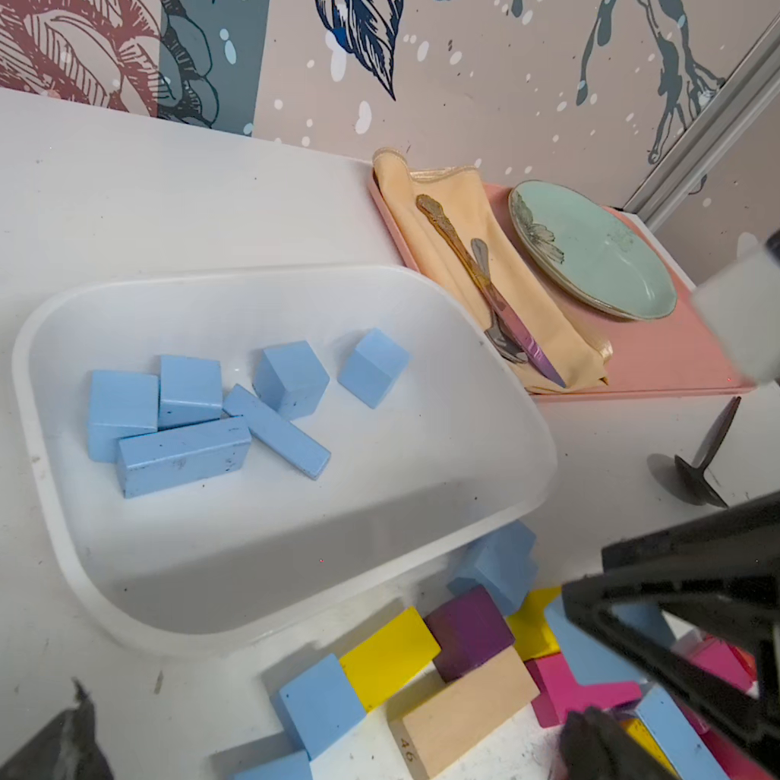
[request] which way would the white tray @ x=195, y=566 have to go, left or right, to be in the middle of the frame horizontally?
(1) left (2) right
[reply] (2) right
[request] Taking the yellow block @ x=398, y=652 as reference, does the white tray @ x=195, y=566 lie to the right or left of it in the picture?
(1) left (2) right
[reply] (1) left
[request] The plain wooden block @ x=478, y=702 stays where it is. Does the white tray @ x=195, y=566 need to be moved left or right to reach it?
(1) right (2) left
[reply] (1) right
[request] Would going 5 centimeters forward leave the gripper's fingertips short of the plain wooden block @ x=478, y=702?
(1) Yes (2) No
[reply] (1) Yes
